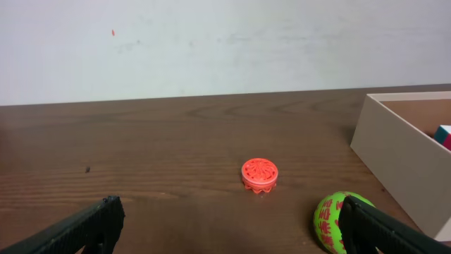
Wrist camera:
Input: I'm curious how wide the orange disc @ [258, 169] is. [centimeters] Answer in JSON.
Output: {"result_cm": 5.0}
